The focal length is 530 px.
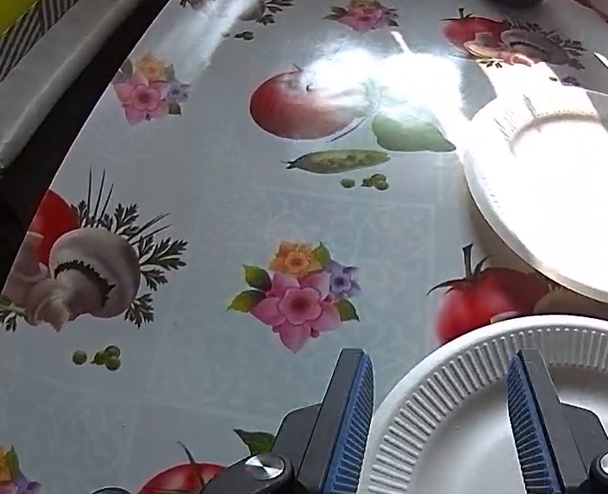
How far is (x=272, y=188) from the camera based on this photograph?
0.937 ft

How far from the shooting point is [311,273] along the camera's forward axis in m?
0.254

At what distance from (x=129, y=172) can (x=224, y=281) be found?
9.5 cm

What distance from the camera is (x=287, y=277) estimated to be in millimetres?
253

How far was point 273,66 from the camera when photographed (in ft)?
1.146

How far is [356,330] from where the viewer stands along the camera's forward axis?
23.5cm

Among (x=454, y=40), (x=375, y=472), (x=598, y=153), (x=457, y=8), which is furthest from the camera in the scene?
(x=457, y=8)

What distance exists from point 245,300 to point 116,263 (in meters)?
0.072

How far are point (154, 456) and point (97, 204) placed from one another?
0.458ft

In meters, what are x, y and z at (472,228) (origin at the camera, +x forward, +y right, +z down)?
(0.266, 0.087, -0.010)

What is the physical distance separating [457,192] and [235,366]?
5.89 inches

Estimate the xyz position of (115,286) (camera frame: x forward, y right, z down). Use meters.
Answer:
(0.253, -0.095, 0.020)

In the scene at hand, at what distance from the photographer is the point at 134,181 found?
11.45 inches

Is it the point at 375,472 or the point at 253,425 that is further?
the point at 253,425

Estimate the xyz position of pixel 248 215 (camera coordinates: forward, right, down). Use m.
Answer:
(0.276, -0.029, -0.016)

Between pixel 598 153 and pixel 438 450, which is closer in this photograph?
pixel 438 450

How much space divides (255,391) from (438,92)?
225 mm

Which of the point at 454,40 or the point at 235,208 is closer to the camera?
the point at 235,208

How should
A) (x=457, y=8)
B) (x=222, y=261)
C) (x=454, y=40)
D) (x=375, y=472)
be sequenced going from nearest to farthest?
1. (x=375, y=472)
2. (x=222, y=261)
3. (x=454, y=40)
4. (x=457, y=8)

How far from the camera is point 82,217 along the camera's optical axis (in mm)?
272

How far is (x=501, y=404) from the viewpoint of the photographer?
0.204 metres

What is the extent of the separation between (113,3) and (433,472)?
17.84 inches

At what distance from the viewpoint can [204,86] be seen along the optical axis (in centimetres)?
33.9
